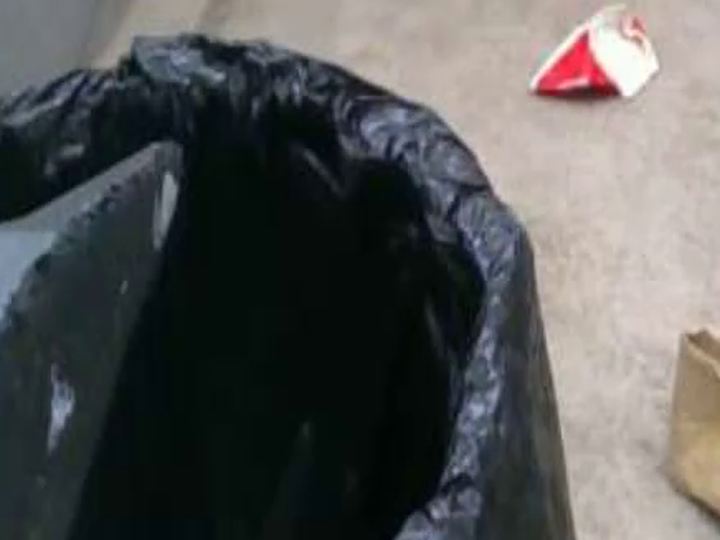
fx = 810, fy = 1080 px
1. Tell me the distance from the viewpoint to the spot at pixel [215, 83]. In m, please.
0.340 m
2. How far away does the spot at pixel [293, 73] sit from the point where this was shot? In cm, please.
32.9 cm
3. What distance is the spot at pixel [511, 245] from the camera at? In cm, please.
24.1 cm
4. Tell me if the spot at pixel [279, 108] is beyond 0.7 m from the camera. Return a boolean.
False
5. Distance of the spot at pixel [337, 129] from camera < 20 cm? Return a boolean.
False
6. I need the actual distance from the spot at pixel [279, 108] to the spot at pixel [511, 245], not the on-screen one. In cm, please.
12.9 cm
